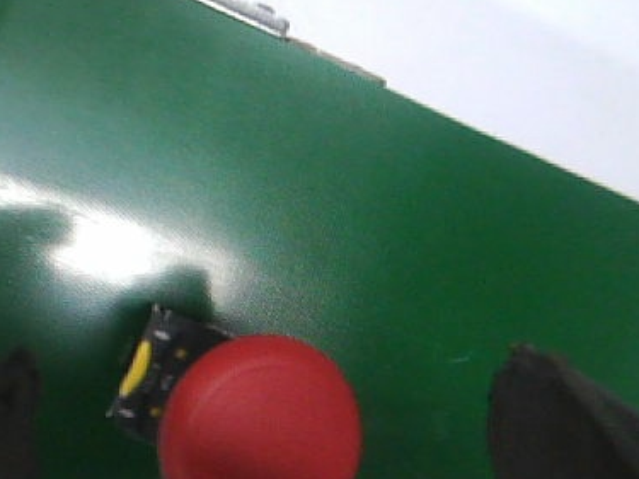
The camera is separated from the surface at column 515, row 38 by 0.334 metres.
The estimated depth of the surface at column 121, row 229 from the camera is 0.215 metres.
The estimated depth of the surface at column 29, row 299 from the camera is 0.208 metres.
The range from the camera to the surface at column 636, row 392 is 0.270 metres.
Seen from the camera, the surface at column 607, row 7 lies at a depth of 0.349 metres.
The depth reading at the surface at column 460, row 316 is 0.249 metres.
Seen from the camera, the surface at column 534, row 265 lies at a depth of 0.257 metres.
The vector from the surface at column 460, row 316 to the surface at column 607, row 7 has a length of 0.171 metres.
